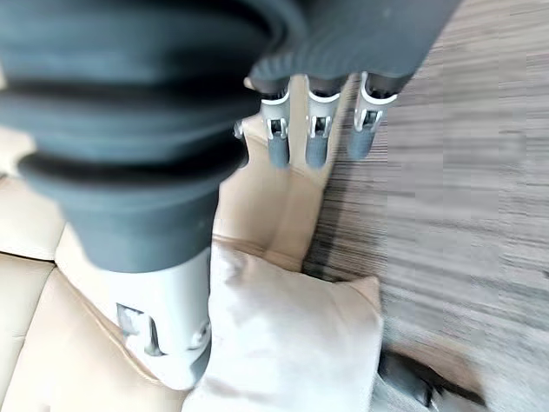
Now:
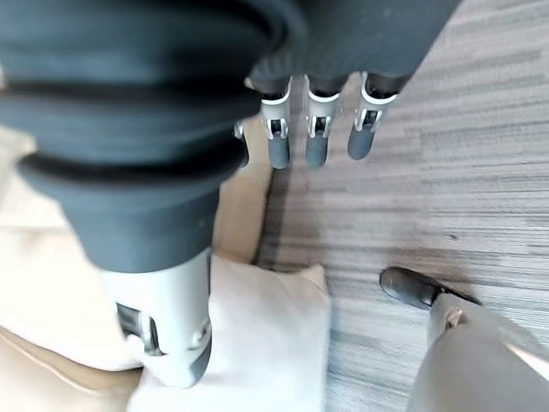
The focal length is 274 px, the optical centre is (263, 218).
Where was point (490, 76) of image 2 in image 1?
out of view
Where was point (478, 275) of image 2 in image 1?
out of view
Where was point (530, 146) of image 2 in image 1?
out of view
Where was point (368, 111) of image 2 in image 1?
on the gripper
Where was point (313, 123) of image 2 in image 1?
on the gripper
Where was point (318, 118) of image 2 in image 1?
on the gripper
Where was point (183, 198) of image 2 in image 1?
on the gripper
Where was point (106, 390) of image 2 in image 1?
out of view
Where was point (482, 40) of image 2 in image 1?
out of view
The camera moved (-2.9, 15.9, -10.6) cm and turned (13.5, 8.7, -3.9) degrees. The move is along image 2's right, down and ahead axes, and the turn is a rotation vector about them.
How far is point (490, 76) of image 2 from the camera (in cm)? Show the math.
In image 1: out of view, so can't triangulate
Depth by eye ≈ 61.8 cm
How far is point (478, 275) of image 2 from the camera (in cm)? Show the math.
In image 1: out of view, so can't triangulate
Depth by eye ≈ 53.6 cm
